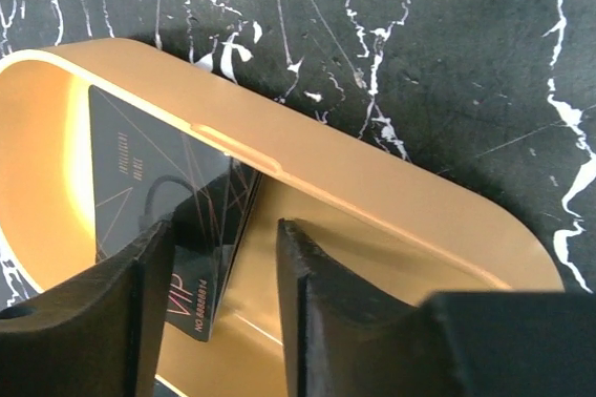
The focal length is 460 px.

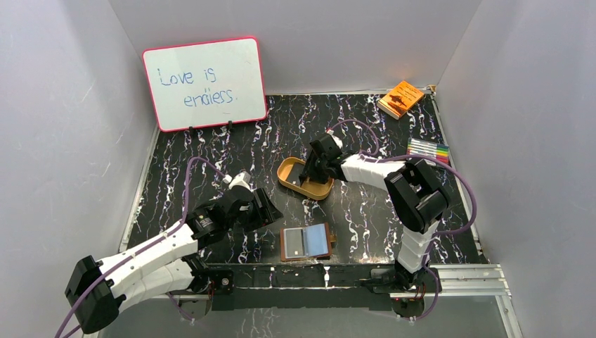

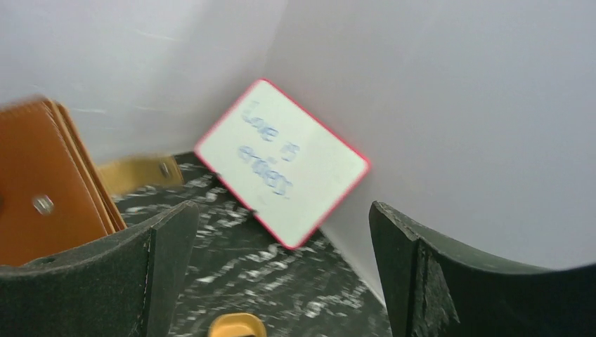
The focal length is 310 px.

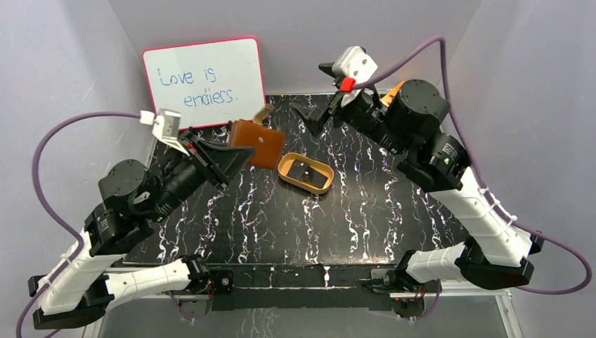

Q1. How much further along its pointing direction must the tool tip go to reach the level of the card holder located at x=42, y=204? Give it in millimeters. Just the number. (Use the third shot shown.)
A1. 7

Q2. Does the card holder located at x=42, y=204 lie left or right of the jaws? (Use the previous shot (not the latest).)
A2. left

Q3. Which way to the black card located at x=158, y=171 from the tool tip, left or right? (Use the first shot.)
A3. left

